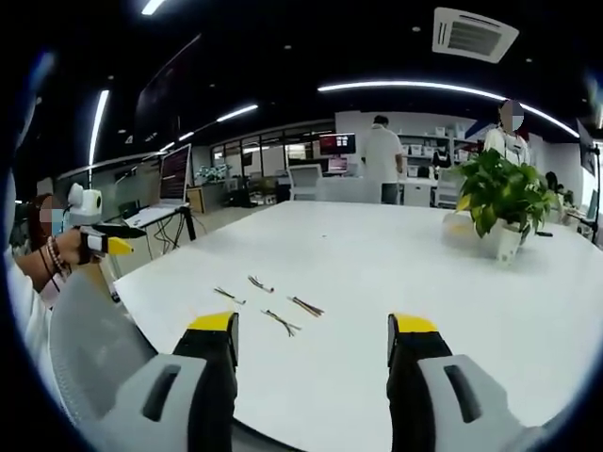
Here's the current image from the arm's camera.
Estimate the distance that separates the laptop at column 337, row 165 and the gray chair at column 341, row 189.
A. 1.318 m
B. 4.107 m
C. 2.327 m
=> C
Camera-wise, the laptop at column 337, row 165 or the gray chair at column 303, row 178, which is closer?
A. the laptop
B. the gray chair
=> B
